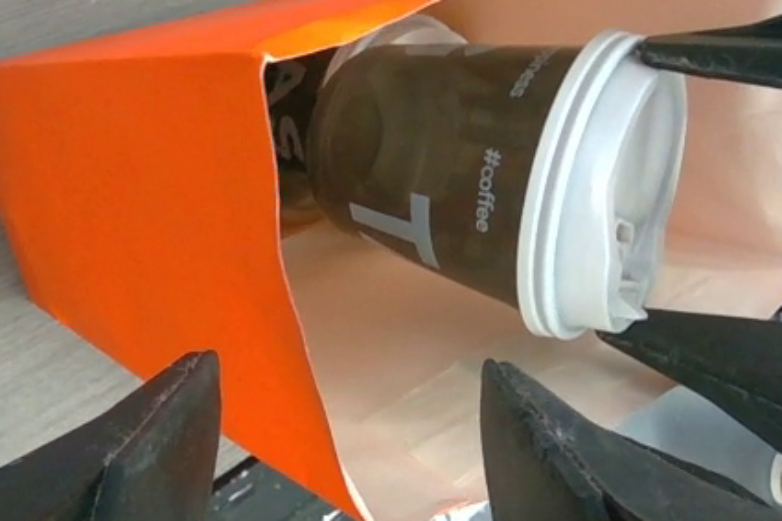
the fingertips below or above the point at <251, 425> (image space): above
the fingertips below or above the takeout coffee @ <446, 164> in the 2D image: below
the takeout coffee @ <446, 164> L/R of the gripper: right
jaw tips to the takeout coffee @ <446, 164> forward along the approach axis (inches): 3
